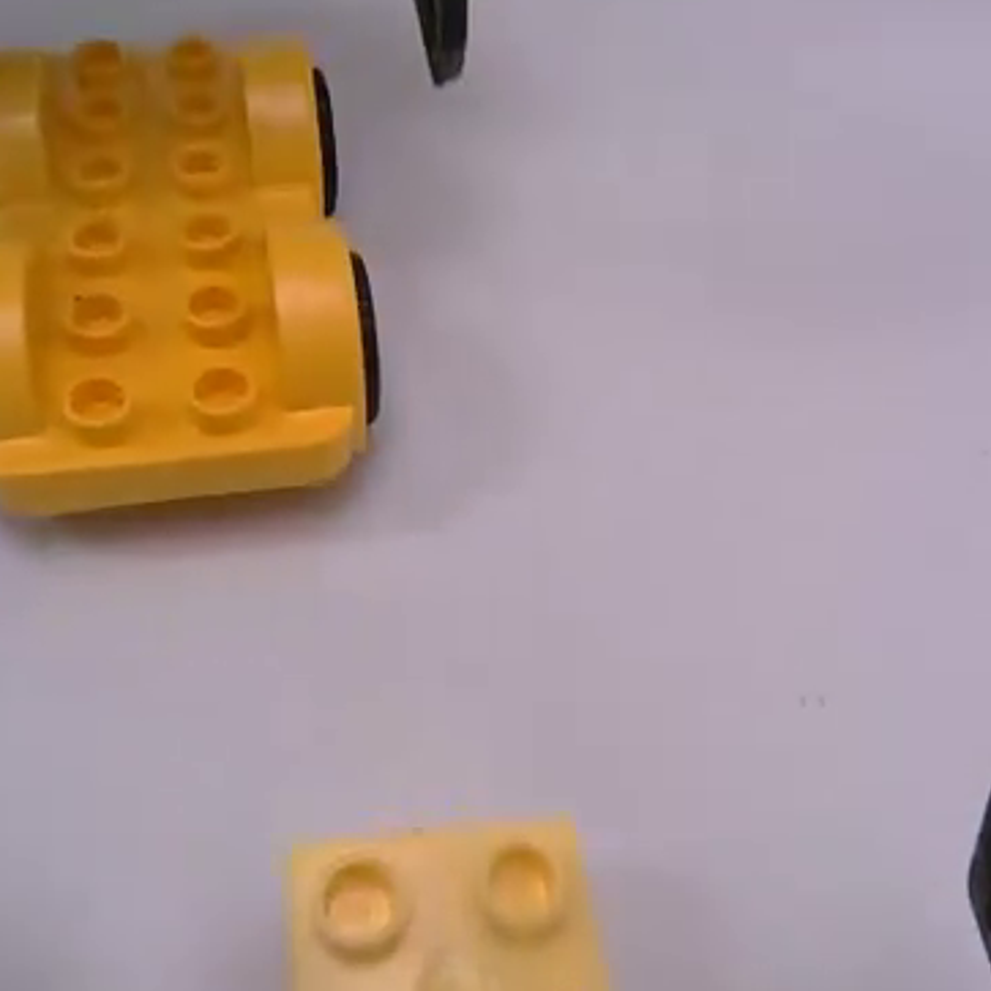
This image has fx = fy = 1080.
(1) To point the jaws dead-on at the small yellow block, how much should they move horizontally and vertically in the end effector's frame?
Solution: 0 mm left / 19 mm down
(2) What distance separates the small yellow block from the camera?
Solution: 105 mm
